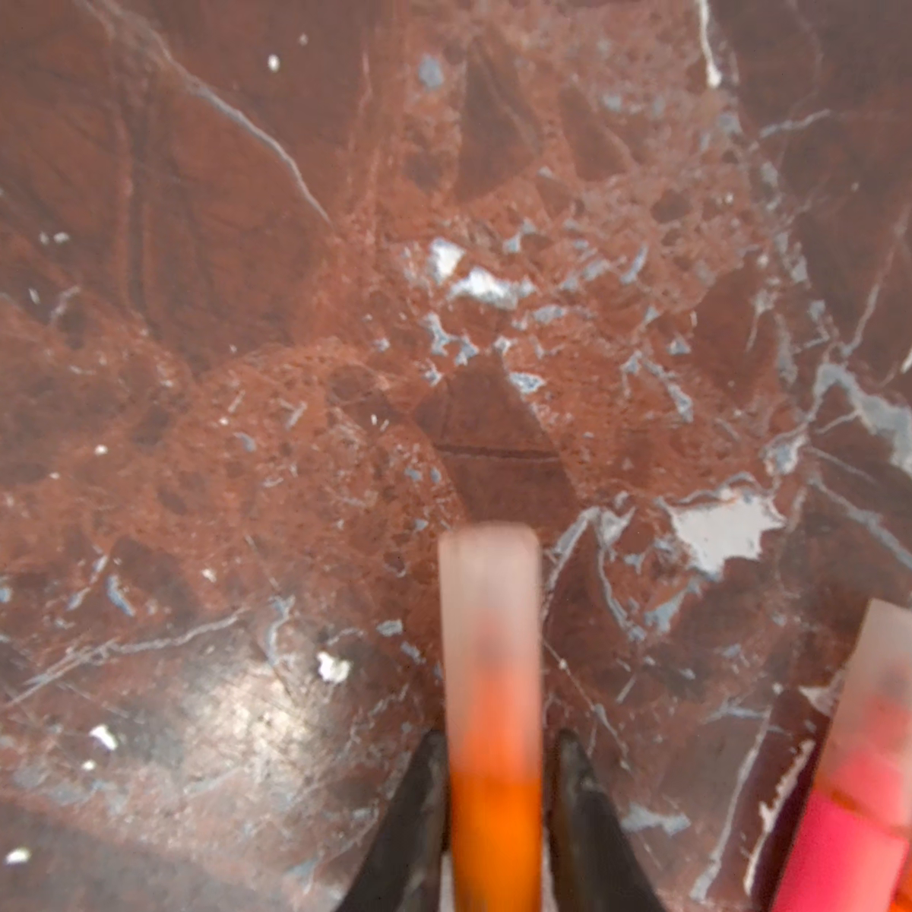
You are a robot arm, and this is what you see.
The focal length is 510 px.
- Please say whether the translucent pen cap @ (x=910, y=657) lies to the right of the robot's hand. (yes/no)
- Yes.
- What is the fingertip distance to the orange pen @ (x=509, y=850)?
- 0.8 inches in a straight line.
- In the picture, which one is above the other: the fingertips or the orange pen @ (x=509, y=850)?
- In the picture, the fingertips are above the orange pen @ (x=509, y=850).
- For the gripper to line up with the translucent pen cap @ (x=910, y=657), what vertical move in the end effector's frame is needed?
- Should be 0.7 inches up.
